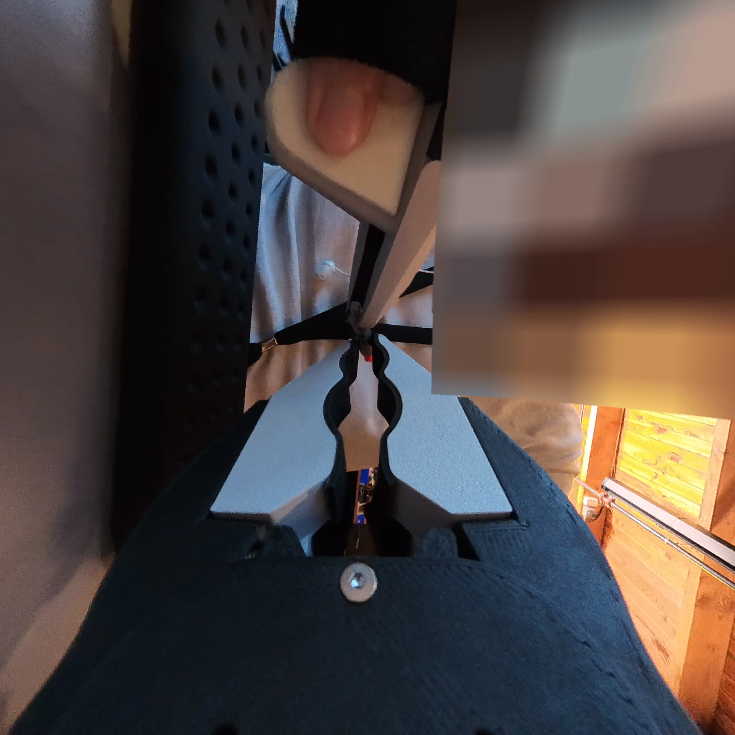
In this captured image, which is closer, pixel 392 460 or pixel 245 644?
pixel 245 644

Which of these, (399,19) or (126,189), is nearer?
(399,19)

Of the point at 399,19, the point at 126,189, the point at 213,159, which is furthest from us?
the point at 213,159

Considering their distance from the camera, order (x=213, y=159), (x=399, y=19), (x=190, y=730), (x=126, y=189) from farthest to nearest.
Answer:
(x=213, y=159) → (x=126, y=189) → (x=399, y=19) → (x=190, y=730)

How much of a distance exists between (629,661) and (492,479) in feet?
0.11

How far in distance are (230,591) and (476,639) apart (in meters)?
0.04

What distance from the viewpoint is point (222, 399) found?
0.649ft

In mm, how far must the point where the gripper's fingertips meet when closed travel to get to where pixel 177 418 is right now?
104

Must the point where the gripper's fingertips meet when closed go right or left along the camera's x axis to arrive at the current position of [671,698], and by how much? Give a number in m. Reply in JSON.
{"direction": "right", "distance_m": 0.042}

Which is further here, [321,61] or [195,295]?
[195,295]

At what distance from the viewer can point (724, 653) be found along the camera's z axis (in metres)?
2.13

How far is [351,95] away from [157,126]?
109 millimetres

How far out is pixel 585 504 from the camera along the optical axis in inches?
128.95

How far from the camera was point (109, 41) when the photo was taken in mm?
120

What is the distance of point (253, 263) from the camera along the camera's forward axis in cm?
21.8

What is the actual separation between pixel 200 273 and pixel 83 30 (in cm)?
8.8

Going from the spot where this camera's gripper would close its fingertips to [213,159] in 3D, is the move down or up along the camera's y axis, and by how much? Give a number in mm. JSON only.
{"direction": "up", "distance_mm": 93}

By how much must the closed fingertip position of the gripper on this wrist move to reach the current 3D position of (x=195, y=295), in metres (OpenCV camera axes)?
(-0.087, -0.022, 0.004)

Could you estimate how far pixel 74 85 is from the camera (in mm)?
110

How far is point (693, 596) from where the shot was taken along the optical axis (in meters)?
2.15

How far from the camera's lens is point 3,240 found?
0.309ft

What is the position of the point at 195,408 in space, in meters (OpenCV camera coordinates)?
(-0.095, 0.023, 0.170)

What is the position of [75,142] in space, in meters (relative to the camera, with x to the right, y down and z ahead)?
(-0.106, -0.082, 0.112)

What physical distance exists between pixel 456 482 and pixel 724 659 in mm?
3772

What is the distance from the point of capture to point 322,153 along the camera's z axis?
8.7 centimetres

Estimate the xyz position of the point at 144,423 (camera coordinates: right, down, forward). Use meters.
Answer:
(-0.103, 0.026, 0.142)

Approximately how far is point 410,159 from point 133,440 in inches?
6.32
